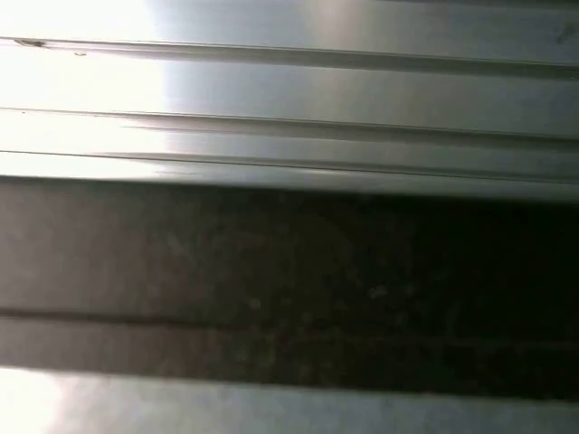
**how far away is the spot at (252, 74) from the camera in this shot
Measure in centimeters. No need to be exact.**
19 centimeters

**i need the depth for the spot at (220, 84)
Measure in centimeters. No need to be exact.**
19 centimeters

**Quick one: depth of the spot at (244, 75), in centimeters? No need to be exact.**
19 centimeters

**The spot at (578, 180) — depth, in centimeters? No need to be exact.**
18 centimeters

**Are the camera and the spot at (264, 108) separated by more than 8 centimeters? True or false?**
True

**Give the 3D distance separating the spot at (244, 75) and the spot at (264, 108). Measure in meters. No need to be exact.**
0.02 meters

